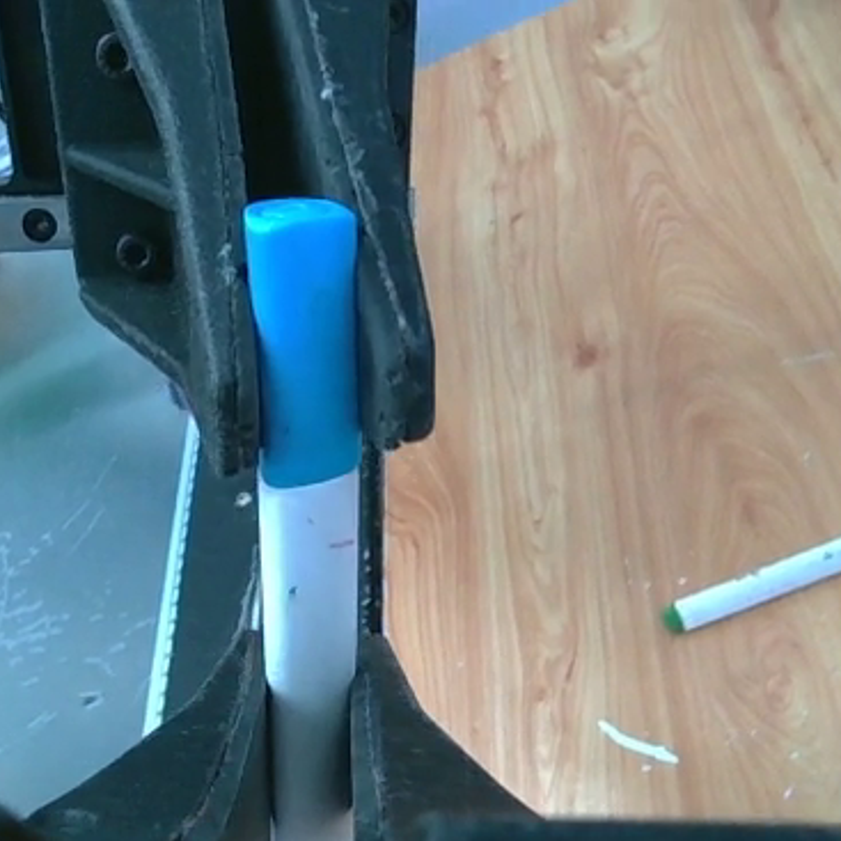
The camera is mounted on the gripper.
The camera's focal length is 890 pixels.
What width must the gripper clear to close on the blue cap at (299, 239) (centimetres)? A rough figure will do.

1 cm

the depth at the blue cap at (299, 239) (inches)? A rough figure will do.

4 in

